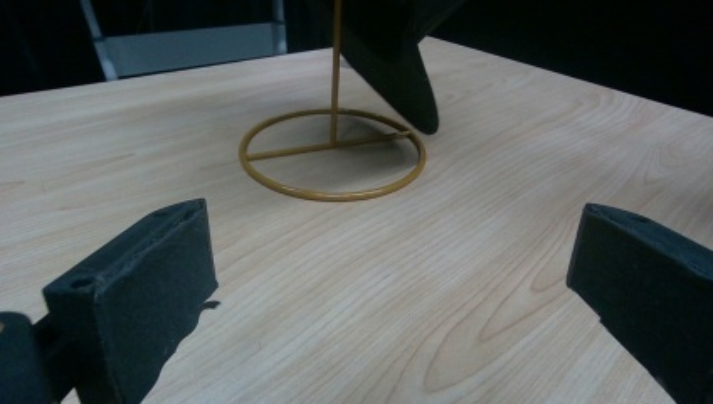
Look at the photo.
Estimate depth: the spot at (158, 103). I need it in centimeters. approximately 38.6 centimeters
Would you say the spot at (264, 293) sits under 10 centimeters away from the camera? no
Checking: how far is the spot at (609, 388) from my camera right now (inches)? approximately 6.3 inches
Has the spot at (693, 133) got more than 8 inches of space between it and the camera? yes
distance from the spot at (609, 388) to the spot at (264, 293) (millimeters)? approximately 166 millimeters
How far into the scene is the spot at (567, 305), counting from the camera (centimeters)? approximately 19.5 centimeters
